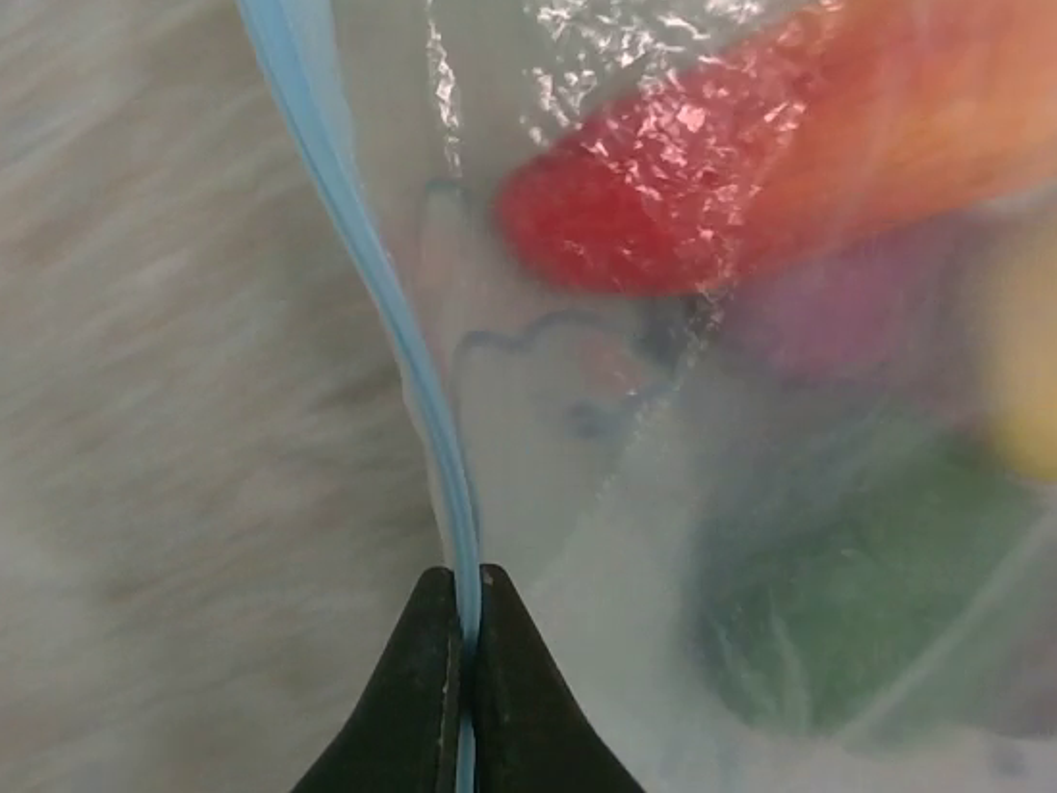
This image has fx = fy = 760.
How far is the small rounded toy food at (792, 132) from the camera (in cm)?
17.9
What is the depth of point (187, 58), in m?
0.155
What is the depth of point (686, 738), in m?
0.189
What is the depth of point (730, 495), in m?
0.181
